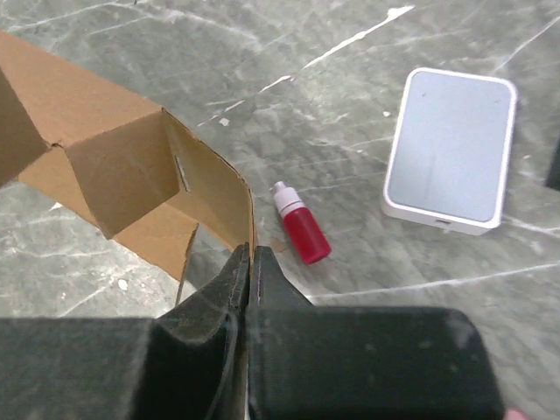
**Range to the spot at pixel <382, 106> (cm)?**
28 centimetres

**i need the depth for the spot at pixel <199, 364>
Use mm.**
47 millimetres

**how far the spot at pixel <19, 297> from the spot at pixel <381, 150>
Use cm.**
29 centimetres

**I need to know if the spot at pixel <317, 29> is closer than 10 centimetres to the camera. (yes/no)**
No

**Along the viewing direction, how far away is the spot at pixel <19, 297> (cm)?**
27 centimetres

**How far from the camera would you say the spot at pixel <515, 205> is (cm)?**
25 centimetres

